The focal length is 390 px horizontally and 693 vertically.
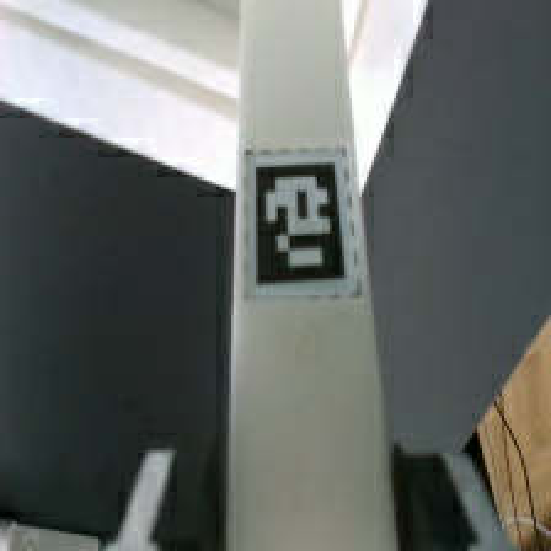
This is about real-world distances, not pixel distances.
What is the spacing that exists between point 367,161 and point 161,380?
172 millimetres

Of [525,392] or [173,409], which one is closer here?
[173,409]

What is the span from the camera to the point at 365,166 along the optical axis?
0.562 feet

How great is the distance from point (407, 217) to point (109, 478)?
0.851 feet

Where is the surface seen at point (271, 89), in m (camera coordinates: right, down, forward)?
(-0.002, -0.024, 0.090)

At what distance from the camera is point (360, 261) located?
7.7cm

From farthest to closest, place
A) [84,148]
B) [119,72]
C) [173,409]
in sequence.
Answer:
[173,409]
[84,148]
[119,72]

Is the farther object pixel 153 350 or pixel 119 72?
pixel 153 350

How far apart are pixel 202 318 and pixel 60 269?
83 mm

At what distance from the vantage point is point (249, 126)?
3.43 inches

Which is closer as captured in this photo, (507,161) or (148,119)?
(148,119)

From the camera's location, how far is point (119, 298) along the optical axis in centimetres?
23.7

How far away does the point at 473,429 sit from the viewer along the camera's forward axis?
31.6 cm

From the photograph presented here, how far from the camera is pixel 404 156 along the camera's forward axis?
20.5 cm

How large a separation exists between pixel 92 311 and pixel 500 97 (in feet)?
0.782

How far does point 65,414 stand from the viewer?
28.1 cm

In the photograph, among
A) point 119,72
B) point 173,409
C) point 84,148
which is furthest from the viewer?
point 173,409

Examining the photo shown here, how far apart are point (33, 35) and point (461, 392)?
0.952 ft

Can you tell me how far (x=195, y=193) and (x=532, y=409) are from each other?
1808 millimetres

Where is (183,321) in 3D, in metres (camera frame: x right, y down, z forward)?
(-0.061, 0.018, 0.248)

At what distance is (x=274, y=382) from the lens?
2.76 inches

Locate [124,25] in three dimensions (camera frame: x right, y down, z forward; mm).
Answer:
(-55, -49, 139)

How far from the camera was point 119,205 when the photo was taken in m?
0.209
